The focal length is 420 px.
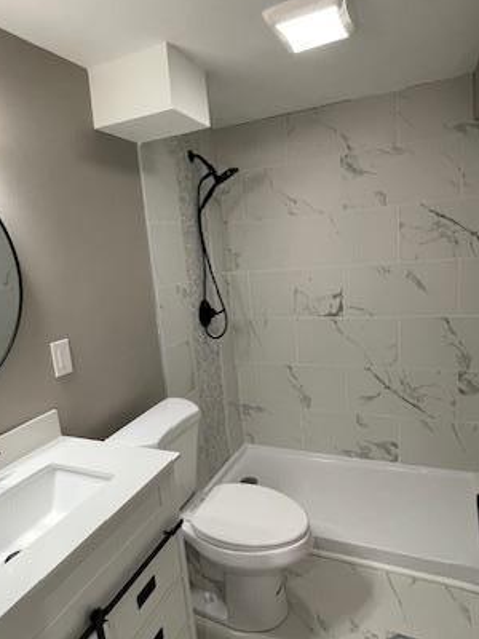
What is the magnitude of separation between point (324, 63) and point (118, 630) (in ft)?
6.71

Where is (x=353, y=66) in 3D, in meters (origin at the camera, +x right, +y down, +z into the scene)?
(0.48, -1.05, 1.78)

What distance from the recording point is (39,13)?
124 cm

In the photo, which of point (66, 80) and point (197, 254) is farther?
point (197, 254)

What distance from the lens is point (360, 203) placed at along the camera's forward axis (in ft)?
7.48

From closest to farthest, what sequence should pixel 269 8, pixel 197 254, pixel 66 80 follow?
1. pixel 269 8
2. pixel 66 80
3. pixel 197 254

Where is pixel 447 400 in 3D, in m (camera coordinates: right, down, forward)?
(1.14, 0.44, 2.26)

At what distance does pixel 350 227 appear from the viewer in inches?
91.1

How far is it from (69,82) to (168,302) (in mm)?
976

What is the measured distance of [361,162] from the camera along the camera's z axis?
7.34ft

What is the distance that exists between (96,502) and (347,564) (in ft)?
4.62

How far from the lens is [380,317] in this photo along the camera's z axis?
7.65 feet

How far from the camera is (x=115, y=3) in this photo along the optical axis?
1.22 metres

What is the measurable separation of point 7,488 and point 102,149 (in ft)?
4.19

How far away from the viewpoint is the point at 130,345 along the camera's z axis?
5.95 ft

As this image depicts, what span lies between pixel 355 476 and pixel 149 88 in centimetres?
224

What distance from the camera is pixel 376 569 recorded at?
1.86m

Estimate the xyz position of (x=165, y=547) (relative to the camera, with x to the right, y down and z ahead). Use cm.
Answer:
(-22, 69, 122)

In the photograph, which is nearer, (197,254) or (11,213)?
(11,213)

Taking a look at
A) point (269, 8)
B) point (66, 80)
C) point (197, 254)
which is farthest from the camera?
point (197, 254)

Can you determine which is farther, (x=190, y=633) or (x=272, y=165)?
(x=272, y=165)

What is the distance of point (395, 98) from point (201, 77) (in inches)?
41.2

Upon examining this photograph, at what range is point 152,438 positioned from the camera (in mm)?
1523
